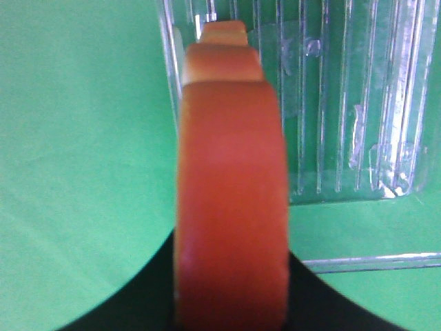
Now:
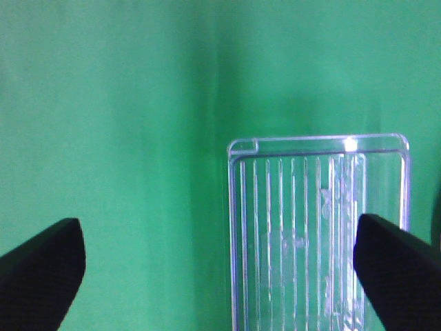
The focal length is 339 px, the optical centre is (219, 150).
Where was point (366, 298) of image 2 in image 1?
[422, 142]
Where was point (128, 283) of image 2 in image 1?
[39, 114]
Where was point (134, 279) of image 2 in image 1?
[46, 108]
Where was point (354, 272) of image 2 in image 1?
[407, 98]
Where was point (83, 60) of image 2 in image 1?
out of view
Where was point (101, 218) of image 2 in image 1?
out of view
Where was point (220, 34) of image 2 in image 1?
out of view
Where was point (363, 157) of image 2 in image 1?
out of view
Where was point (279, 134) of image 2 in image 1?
out of view
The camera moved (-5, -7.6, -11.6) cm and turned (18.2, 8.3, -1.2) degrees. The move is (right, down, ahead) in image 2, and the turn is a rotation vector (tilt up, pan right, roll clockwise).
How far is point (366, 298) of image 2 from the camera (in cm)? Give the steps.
Same point in image 1: (422, 142)
Lens distortion: small
With the camera's turn undone = (422, 142) rotated by (-18.2, -8.3, 1.2) degrees = (366, 253)
Disparity in y = 253 - 298 = -45 px
Pixels from centre = 253 - 150 = 103 px
Depth = (focal length * move down - pixels from centre * move ahead) / disparity = (339 * (-7.6) - 103 * (-11.6)) / (-45) = (-2576.4 - (-1194.8)) / (-45) = -1381.6 / (-45) = 30.7 cm
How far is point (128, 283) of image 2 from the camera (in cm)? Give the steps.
Same point in image 1: (39, 114)
Lens distortion: small
With the camera's turn undone = (39, 114) rotated by (-18.2, -8.3, 1.2) degrees = (-34, 220)
Disparity in x = -34 - 128 = -162 px
Pixels from centre = -34 - 219 = -253 px
Depth = (focal length * move right - pixels from centre * move ahead) / disparity = (339 * (-5) - (-253) * (-11.6)) / (-162) = (-1695 - 2934.8) / (-162) = -4629.8 / (-162) = 28.6 cm
